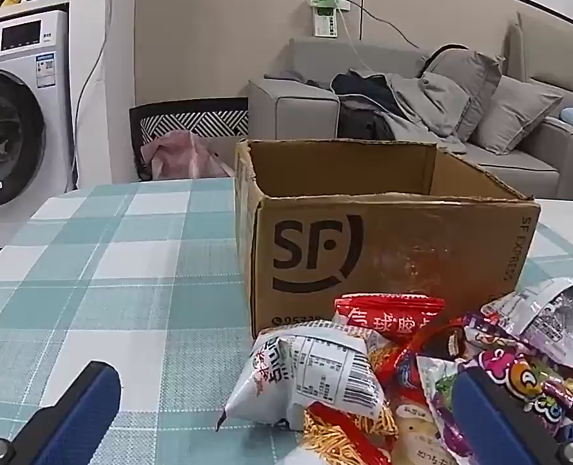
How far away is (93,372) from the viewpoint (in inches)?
3.69

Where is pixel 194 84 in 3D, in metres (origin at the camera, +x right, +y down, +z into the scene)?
(-0.573, -0.934, 2.324)

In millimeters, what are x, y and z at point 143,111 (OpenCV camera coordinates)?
(-883, -762, 2280)

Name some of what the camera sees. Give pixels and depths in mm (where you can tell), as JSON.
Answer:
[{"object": "desk", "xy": [90, 286], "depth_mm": 380}, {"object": "box", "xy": [387, 241], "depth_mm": 284}, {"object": "snacks", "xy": [399, 415]}]

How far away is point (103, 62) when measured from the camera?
1.41 metres

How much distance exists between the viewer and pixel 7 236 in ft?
5.33

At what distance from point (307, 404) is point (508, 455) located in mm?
156

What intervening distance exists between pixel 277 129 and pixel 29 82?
42.15 inches

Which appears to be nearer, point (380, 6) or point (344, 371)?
point (344, 371)

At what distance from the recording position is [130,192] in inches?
25.10

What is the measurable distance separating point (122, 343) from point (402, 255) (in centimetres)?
23.8

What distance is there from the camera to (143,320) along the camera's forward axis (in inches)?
13.29

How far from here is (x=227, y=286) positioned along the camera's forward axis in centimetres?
39.6

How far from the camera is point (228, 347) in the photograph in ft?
1.03

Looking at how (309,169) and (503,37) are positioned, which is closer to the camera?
(309,169)

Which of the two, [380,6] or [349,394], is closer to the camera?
[349,394]

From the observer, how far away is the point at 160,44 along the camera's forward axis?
2.17 m

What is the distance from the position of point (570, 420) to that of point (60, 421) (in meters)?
0.24
